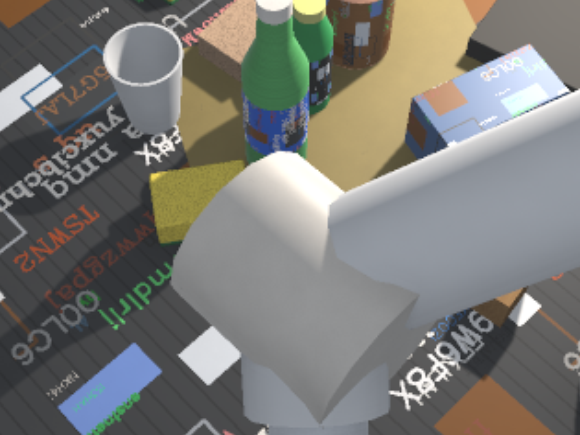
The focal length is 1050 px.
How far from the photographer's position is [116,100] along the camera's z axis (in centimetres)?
106.6

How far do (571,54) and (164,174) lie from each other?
42.6 cm

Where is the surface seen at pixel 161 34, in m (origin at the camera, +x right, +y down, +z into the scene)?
(-0.123, -0.175, 0.996)

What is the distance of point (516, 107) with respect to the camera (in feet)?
3.19

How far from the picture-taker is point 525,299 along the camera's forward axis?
95.9 centimetres

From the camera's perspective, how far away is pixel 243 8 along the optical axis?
3.556 ft

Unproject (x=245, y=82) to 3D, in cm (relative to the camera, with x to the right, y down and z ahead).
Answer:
(-3.8, -11.8, 90.6)

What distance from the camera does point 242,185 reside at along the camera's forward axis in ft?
1.87

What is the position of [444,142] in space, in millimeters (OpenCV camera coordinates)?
(140, -68, 955)

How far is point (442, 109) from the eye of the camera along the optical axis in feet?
3.18

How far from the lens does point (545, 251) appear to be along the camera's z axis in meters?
0.52

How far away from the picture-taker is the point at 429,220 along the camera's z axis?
530mm

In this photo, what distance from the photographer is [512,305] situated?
92.3 cm
